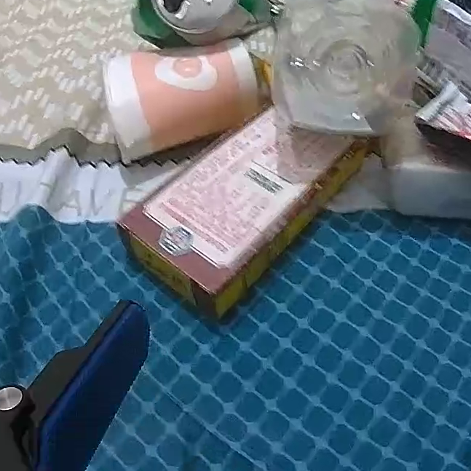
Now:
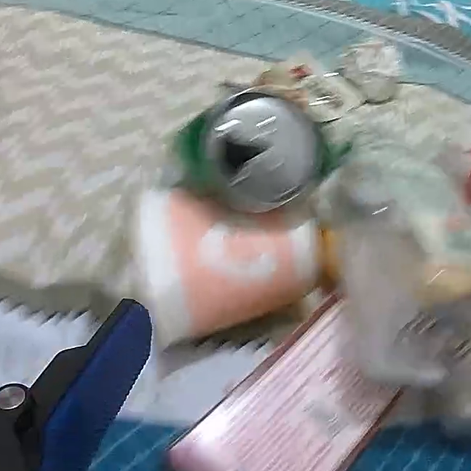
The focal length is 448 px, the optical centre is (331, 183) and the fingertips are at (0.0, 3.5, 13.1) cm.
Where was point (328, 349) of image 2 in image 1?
[267, 133]
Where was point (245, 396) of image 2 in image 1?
[188, 172]
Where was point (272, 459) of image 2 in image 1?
[211, 216]
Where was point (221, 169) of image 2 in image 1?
[166, 12]
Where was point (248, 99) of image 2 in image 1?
out of view
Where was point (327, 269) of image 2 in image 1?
[269, 93]
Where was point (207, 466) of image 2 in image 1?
[148, 228]
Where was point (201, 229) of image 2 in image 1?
[154, 63]
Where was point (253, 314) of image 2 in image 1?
[206, 129]
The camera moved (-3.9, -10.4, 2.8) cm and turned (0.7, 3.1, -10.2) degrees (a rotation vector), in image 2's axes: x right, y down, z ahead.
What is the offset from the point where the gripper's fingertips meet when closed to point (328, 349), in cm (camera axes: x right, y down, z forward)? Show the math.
Match in image 1: (267, 133)
Lens distortion: small
With the camera's turn undone = (267, 133) rotated by (-0.7, -3.1, 10.2) degrees = (252, 125)
Shift in y = 125 - 349 = -224 px
Pixels from centre = 125 - 183 = -58 px
Depth = (focal length * move down - pixels from centre * move ahead) / shift = (448 * (-10.4) - (-58) * 2.8) / (-224) = (-4659.2 - (-162.4)) / (-224) = -4496.8 / (-224) = 20.1 cm
Right of the camera: about -0.1 cm
Down from the camera: about 7.8 cm
Offset = (right, down, depth) - fingertips = (-0.1, 7.8, 20.1) - (0.0, 3.5, 13.1) = (-0.1, 4.3, 7.0) cm
Between the fingers? no
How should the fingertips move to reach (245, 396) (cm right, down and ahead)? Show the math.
Match in image 1: (188, 172)
Lens distortion: too large to triangulate
Estimated depth: about 16.9 cm
Right of the camera: about -3.6 cm
Down from the camera: about 8.8 cm
Offset = (right, down, depth) - fingertips = (-3.6, 8.8, 16.9) - (0.0, 3.5, 13.1) = (-3.6, 5.3, 3.8) cm
Between the fingers? no
